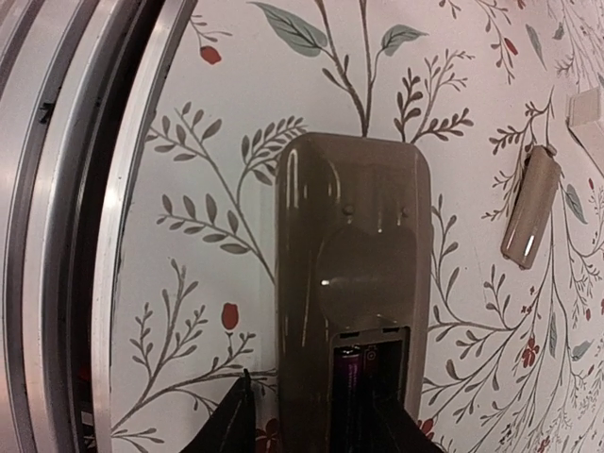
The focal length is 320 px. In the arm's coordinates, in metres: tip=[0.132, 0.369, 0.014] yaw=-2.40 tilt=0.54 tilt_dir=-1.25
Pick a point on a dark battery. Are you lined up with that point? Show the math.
Dark battery: at (349, 356)
Going straight down, the gripper lands at: (307, 388)
Error right in the picture ~ 0.009 m
Error up in the picture ~ 0.015 m
Picture right, in the arm's axes = (cos(yaw), sin(yaw)) = (cos(-2.40), sin(-2.40)) = (-0.737, -0.675)
Picture up, in the arm's axes = (-sin(yaw), cos(yaw)) = (0.675, -0.737)
Move = error right * picture right + error up * picture up = 0.009 * (-0.737, -0.675) + 0.015 * (0.675, -0.737) = (0.003, -0.017) m
New position = tip + move = (0.132, 0.369) + (0.003, -0.017) = (0.135, 0.352) m
Length of the move = sqrt(0.003**2 + (-0.017)**2) = 0.017 m
Lined up (within 0.02 m)? 0.017 < 0.02, so yes
